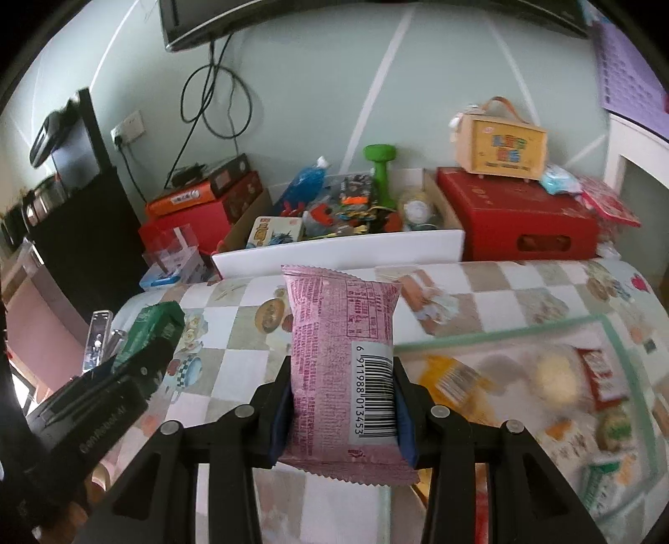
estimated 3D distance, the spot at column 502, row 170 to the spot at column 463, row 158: 0.093 m
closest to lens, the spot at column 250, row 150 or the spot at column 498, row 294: the spot at column 498, row 294
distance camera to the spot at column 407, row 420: 0.076 m
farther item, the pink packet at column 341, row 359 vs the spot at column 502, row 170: the spot at column 502, row 170
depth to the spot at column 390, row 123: 0.486 m
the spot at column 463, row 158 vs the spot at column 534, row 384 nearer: the spot at column 534, row 384
